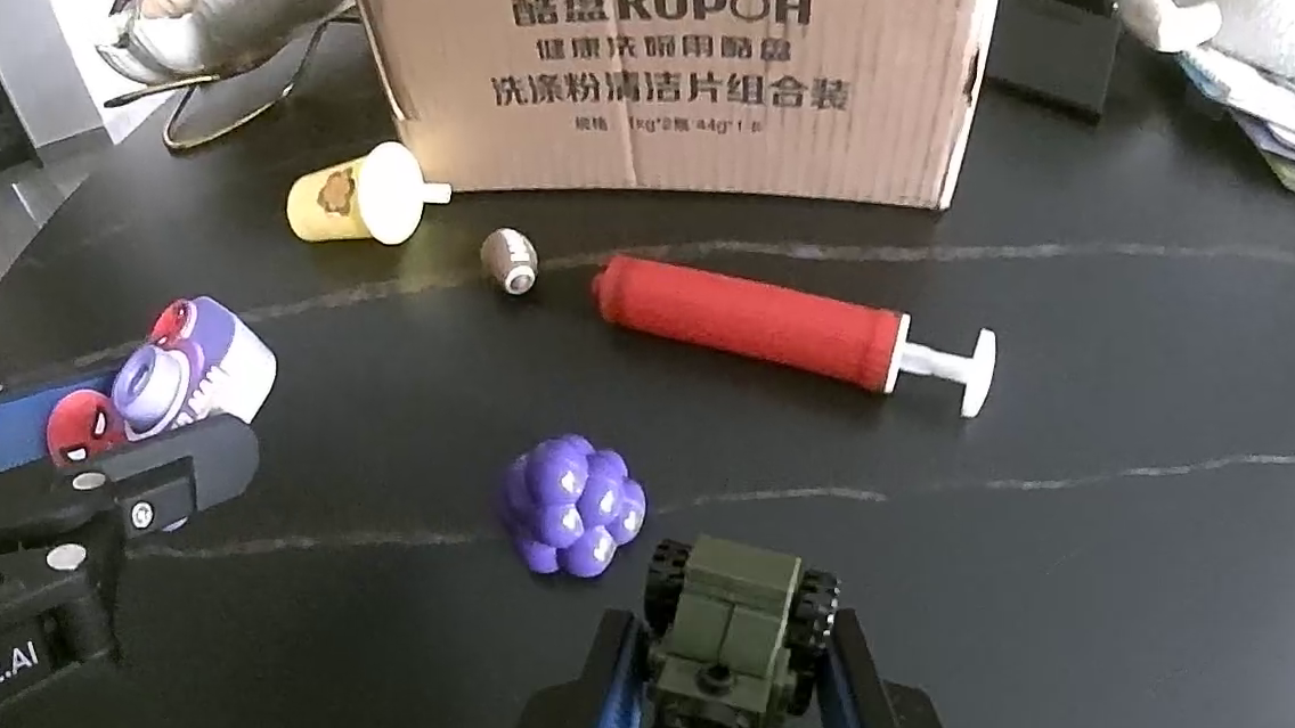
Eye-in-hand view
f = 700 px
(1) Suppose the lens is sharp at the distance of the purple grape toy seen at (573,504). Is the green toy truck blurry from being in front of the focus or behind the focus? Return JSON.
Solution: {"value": "in front of the focus"}
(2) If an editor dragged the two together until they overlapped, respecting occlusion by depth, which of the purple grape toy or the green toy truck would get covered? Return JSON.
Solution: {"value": "the purple grape toy"}
